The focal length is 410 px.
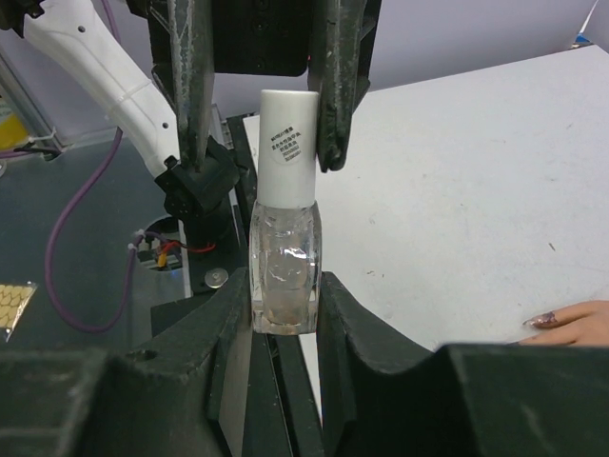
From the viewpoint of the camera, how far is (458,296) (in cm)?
50.3

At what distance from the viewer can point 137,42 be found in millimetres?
644

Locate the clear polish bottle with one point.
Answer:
(284, 276)

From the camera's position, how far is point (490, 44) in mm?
812

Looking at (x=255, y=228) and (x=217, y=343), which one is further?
(x=255, y=228)

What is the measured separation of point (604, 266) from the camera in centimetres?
51.7

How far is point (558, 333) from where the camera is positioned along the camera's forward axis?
1.452 feet

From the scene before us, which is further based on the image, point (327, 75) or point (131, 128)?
point (131, 128)

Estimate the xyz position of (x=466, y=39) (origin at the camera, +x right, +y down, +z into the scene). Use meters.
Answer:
(0.310, -0.361, 0.791)

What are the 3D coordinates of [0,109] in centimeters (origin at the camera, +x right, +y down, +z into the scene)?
(-53.8, -21.1, 70.7)

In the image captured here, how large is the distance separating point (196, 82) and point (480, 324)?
467mm

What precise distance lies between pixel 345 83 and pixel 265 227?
0.137 feet

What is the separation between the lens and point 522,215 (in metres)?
0.571

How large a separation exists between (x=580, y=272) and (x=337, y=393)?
54.7 centimetres

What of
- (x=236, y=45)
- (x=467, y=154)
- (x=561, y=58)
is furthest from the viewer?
(x=561, y=58)

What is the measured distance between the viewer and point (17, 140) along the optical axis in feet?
2.321

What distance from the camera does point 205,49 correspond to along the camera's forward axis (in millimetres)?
105

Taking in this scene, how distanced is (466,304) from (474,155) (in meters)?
0.263
